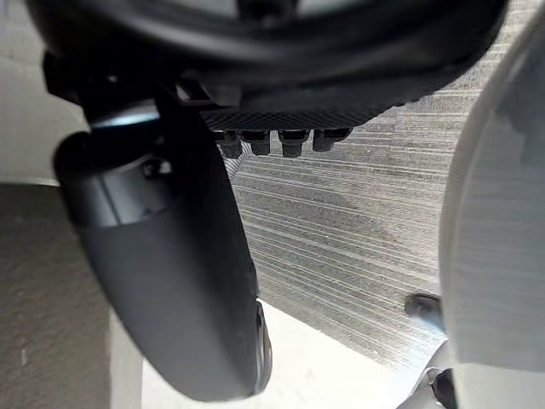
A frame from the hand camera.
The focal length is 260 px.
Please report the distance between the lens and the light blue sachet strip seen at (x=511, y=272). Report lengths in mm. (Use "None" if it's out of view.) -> None
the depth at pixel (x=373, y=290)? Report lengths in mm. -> From the viewpoint of this photo, pixel (x=373, y=290) is 679 millimetres away.
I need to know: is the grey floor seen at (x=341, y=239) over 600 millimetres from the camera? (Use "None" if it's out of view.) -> yes
